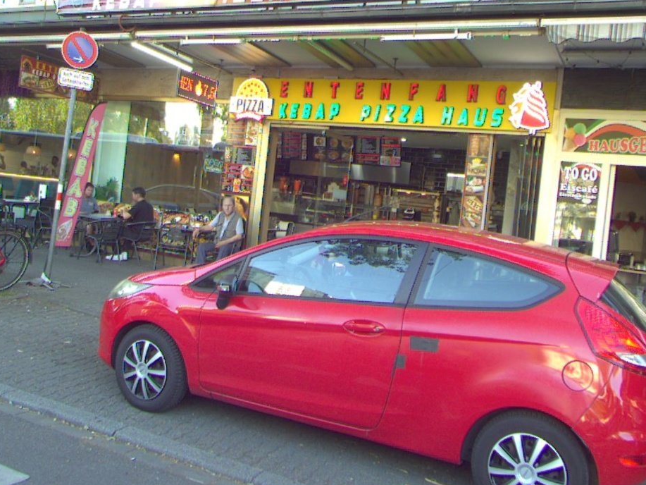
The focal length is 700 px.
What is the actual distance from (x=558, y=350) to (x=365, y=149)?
10.4 m

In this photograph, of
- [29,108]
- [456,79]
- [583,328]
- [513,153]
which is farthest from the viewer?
[29,108]

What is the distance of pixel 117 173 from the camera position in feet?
42.4

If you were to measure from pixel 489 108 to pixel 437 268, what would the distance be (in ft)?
19.5

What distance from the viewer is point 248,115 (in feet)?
36.4

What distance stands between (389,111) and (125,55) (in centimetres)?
460

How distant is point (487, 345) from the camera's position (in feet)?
12.7

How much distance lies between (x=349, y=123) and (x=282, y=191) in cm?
797

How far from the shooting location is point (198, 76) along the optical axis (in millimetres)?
11584

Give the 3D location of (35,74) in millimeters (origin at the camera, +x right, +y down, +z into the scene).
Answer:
(-4825, -2712, 11234)

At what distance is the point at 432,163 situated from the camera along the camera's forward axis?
16.0 metres

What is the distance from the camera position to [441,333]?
394cm

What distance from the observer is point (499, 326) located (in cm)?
387

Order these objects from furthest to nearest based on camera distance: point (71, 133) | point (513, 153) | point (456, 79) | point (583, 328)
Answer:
point (71, 133), point (513, 153), point (456, 79), point (583, 328)

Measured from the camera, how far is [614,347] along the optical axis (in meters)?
3.73

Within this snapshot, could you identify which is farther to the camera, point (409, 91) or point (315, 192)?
point (315, 192)

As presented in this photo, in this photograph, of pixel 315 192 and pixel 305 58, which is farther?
pixel 315 192

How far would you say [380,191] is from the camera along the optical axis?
16173mm

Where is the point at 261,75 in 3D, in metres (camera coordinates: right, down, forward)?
(-1.00, -2.60, 11.12)

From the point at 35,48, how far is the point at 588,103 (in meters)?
8.91

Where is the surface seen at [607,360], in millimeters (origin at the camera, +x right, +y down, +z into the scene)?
(1449, 578, 3721)

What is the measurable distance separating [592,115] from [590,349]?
6067 millimetres
